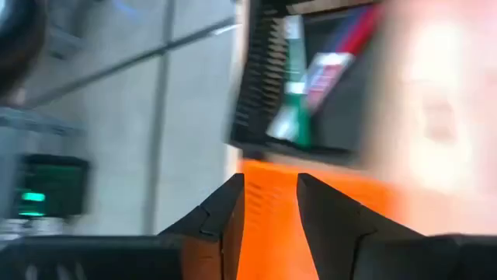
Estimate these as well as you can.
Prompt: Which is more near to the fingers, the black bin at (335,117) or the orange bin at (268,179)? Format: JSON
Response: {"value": "orange bin"}

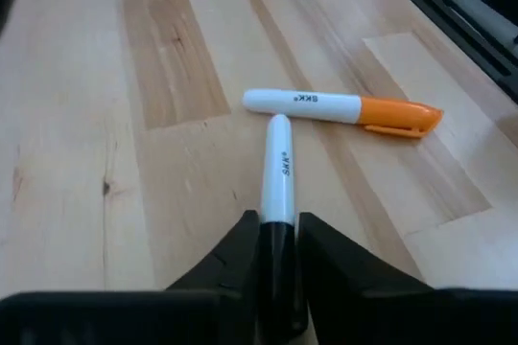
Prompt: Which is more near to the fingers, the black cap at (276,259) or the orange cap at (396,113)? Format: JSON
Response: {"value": "black cap"}

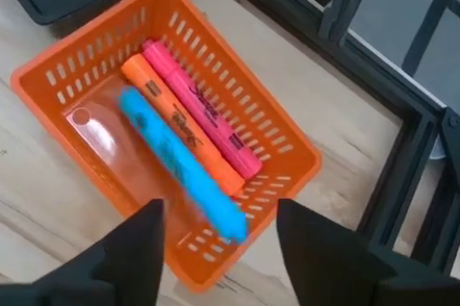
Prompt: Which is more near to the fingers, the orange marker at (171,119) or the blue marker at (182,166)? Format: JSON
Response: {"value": "blue marker"}

